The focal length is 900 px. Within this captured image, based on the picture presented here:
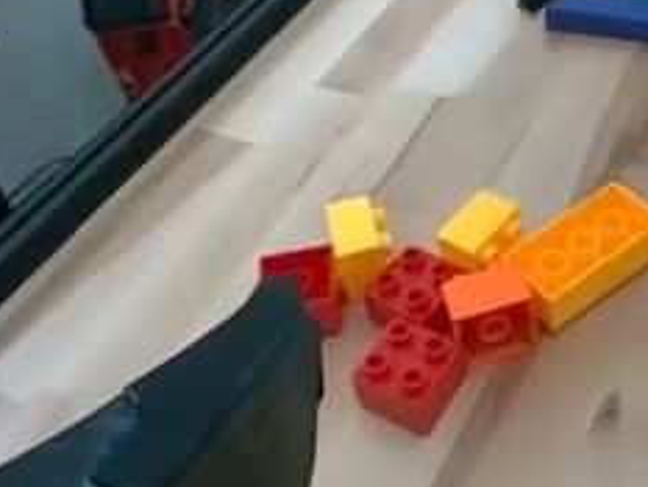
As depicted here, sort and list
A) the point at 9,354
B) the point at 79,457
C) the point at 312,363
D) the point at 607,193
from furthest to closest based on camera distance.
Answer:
the point at 9,354 → the point at 607,193 → the point at 312,363 → the point at 79,457

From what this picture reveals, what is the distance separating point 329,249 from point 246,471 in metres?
0.309

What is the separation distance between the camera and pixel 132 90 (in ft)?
5.733

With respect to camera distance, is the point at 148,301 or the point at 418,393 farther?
the point at 148,301

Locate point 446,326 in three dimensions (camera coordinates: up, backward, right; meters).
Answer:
(-0.032, -0.356, 0.049)

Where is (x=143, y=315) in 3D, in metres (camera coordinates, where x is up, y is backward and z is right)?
(-0.031, -0.421, -0.079)

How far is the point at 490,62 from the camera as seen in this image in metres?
0.491

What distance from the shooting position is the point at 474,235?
363 millimetres

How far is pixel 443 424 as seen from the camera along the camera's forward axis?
34.5 cm

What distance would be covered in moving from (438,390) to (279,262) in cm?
9.3

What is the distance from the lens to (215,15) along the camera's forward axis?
1.831m

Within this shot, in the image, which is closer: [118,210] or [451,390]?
[451,390]

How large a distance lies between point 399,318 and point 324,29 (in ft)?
0.827

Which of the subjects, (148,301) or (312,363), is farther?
(148,301)

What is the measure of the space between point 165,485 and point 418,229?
358mm

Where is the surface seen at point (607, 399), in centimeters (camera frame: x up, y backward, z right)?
(-5.8, -33.4, 10.7)

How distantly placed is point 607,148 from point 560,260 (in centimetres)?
9.2

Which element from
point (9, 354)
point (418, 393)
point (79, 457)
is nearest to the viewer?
point (79, 457)

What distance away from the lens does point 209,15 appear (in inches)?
71.43

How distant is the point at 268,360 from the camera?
84 millimetres

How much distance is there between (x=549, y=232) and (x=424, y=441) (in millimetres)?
100

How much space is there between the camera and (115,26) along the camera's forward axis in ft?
5.358

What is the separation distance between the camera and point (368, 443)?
0.347m
